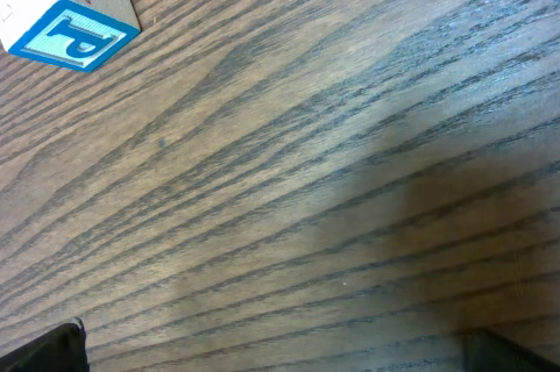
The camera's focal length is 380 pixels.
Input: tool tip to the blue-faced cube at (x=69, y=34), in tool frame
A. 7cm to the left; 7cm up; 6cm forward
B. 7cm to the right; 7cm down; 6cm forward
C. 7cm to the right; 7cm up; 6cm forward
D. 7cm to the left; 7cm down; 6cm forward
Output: A
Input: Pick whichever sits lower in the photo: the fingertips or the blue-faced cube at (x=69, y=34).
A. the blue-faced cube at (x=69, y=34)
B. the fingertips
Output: B
